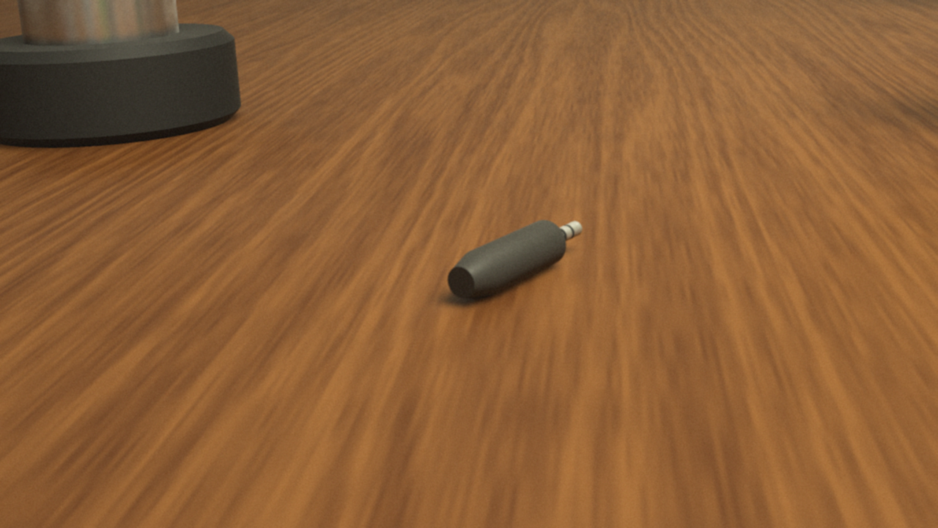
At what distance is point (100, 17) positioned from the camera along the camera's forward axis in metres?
0.47

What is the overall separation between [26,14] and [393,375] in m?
0.32

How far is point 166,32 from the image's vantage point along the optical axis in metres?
0.49

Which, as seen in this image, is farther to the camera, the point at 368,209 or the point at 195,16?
the point at 195,16

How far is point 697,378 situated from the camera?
0.22 metres

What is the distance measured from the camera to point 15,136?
470mm

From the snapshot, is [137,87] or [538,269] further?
[137,87]

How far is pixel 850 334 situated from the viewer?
240 mm

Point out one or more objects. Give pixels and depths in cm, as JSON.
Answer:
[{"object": "plug", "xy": [510, 259], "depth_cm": 27.1}]

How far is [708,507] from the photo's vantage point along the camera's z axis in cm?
17.6

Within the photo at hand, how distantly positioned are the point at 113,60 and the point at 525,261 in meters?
0.24

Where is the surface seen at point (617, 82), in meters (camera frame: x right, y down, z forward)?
(0.064, -0.079, 0.557)

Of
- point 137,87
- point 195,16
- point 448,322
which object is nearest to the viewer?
point 448,322

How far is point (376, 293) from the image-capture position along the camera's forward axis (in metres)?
0.28

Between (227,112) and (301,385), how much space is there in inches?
11.40

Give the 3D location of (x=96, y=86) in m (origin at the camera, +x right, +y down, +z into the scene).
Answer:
(-0.133, -0.064, 0.460)

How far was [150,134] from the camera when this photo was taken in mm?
472

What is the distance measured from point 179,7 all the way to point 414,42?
41.4 centimetres
